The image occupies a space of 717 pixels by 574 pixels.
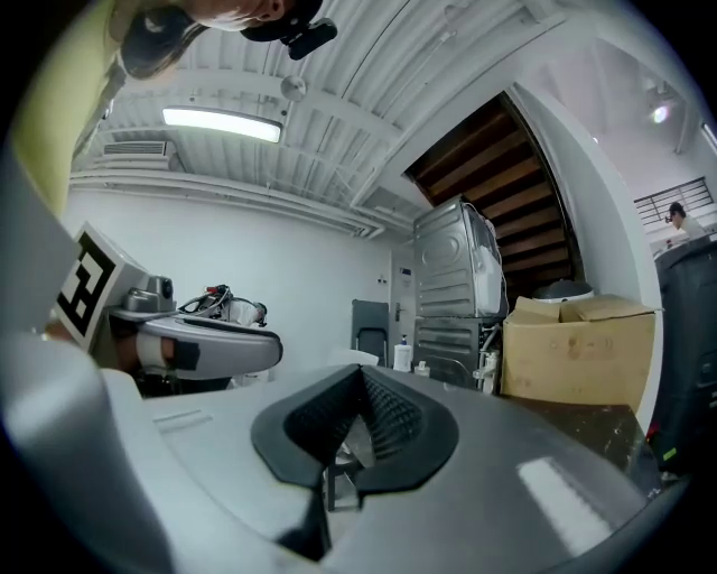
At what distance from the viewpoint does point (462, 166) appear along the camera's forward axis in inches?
53.96

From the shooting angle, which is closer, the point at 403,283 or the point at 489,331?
the point at 489,331

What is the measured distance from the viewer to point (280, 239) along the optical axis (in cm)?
218.3

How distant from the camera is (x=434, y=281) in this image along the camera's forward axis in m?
1.134

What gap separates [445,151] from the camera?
1.314 metres

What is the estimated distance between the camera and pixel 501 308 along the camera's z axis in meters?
0.926

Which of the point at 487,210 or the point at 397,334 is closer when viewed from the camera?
the point at 487,210

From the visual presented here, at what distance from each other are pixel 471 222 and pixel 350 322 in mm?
1983

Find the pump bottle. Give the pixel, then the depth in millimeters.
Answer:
(401,354), 833 millimeters

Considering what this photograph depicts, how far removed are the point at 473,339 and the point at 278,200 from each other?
2.438m

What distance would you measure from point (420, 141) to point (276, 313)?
7.938 feet

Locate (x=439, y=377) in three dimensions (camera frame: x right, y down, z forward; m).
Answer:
(0.504, 0.611, 0.954)

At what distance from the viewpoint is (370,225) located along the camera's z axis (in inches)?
99.39

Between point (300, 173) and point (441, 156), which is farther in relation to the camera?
point (300, 173)

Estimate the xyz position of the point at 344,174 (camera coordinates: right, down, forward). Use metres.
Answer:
(-0.212, -1.350, 1.903)

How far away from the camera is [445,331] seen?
0.995 m

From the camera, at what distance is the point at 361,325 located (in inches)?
92.57

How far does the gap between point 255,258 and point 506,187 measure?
294.5 centimetres
